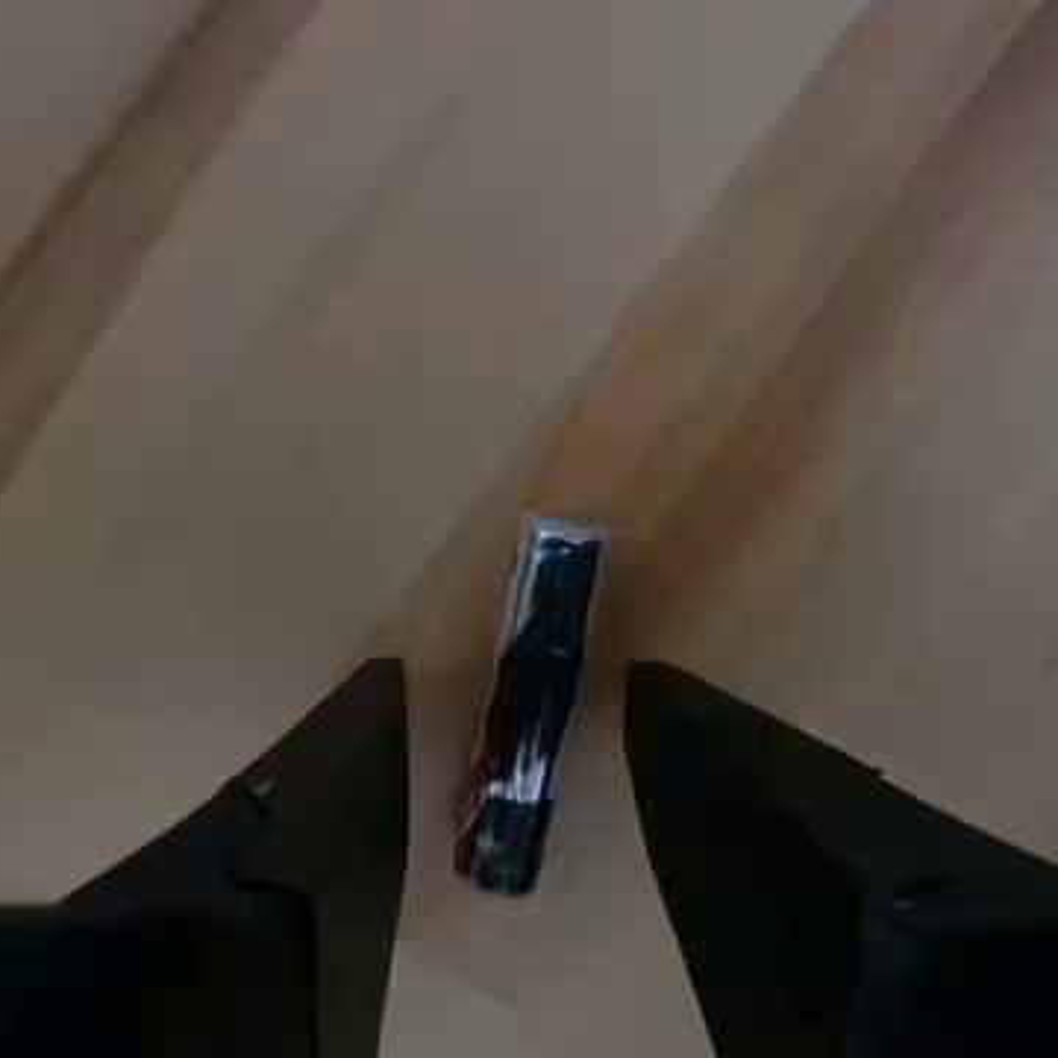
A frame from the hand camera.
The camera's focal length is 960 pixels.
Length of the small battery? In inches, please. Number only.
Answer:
1.8
